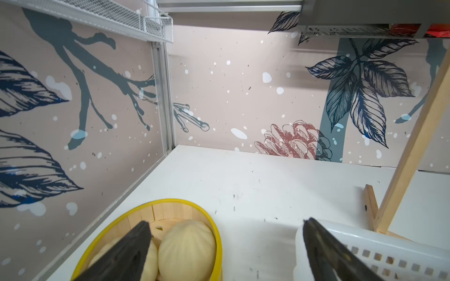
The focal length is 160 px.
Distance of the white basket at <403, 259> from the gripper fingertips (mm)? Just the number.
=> 192
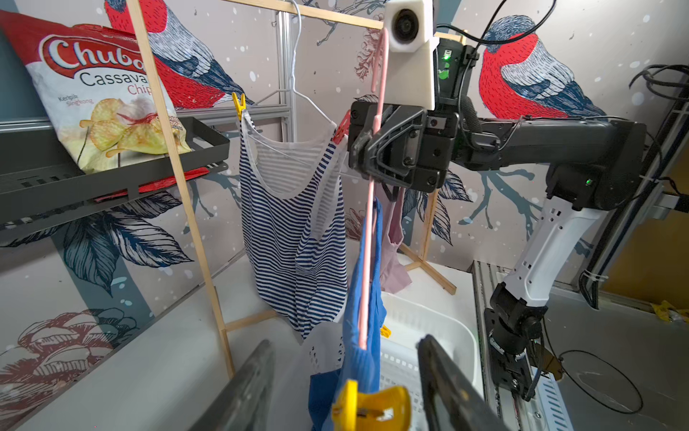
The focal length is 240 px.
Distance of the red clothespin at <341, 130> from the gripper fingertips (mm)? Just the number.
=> 331
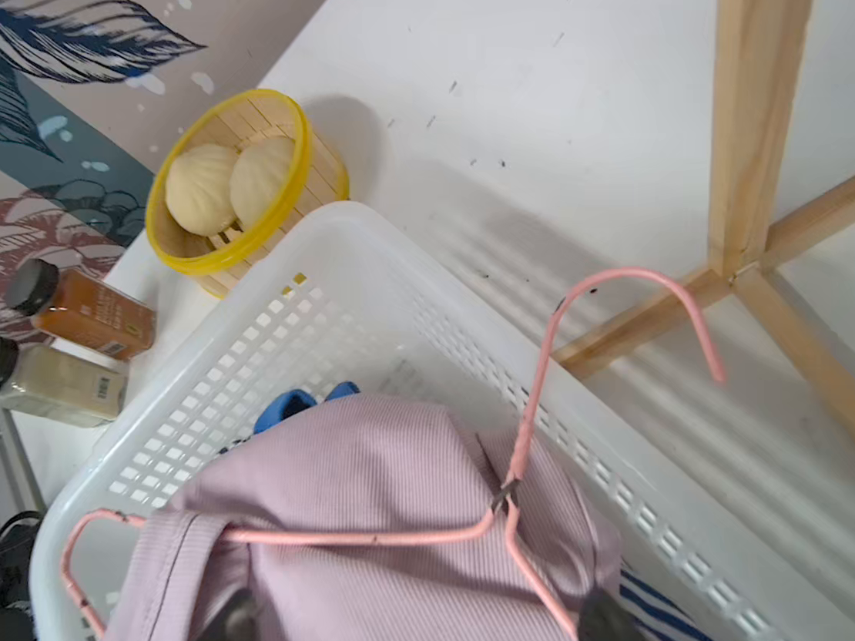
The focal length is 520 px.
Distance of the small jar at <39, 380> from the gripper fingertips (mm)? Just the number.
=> 429
